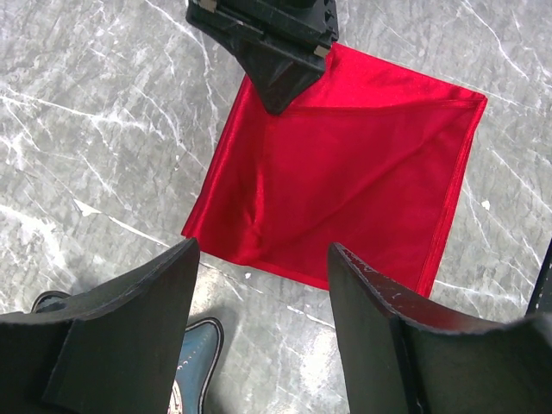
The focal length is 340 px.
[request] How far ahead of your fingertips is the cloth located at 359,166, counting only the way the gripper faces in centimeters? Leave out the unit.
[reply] 16.1
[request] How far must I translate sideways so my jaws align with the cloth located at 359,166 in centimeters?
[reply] right: 8.6
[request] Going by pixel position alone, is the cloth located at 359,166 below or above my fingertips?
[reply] above
